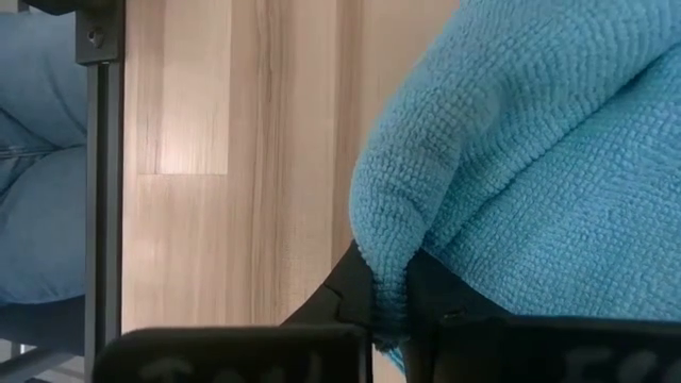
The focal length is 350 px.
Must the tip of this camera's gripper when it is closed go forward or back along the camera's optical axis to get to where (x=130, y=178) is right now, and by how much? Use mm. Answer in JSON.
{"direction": "forward", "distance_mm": 27}

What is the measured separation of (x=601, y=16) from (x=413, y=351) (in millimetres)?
93

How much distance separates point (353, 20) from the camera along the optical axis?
108 millimetres

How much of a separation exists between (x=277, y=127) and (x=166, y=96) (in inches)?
1.91

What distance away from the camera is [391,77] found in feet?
0.35

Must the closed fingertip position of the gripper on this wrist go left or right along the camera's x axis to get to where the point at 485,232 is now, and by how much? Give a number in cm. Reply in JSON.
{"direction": "right", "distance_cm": 3.0}

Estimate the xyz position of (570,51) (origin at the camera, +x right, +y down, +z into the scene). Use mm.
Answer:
(57, -36, 85)

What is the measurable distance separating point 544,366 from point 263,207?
0.320 feet

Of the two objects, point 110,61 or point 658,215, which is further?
point 110,61

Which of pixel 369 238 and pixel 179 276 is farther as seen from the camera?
pixel 179 276

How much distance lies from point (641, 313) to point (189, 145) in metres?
0.15

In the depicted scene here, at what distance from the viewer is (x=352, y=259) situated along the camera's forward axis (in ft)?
0.29

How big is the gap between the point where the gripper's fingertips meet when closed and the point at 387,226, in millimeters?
23

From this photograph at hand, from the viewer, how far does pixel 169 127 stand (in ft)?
0.43

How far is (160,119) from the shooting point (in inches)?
5.16

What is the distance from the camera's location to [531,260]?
0.308 ft

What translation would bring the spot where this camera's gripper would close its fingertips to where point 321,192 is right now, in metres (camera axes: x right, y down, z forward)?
(-0.017, -0.019, 0.004)

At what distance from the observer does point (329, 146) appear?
11.2 centimetres

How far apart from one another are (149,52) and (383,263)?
0.12m

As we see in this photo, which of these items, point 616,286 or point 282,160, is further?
point 282,160

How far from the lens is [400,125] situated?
0.09 meters

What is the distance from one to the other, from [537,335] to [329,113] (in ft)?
0.29

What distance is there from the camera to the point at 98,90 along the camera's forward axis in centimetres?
13.8

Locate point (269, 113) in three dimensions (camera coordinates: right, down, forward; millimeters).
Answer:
(-25, -27, 118)

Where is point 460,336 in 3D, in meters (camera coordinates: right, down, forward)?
(0.019, 0.023, 0.055)
